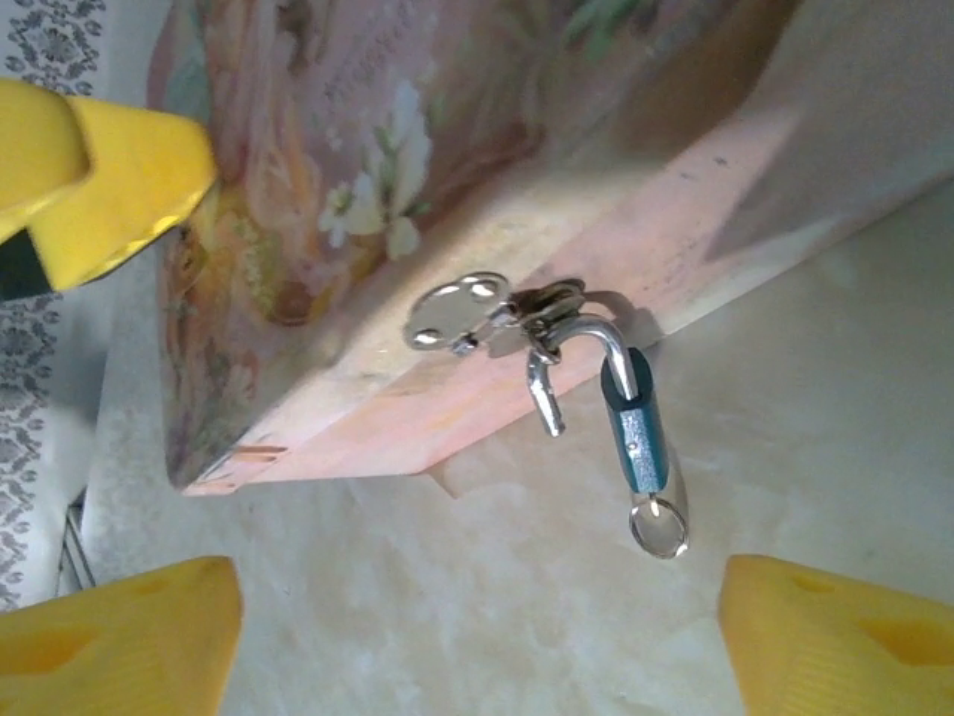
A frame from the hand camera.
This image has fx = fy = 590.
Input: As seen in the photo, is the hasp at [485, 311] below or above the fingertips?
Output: Above.
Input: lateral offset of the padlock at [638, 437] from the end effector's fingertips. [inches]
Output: Right 1.3 in.
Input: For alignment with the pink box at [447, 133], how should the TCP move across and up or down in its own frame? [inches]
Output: Left 0.2 in, up 2.6 in.
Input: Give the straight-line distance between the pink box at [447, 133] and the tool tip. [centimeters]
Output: ~7.2 cm.
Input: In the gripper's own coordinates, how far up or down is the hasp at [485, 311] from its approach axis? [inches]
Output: Up 1.4 in.
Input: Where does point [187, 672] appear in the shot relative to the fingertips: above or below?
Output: Below.
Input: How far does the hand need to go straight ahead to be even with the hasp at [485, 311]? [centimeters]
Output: ~2.6 cm.
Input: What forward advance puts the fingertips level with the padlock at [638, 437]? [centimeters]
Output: ~3.7 cm.
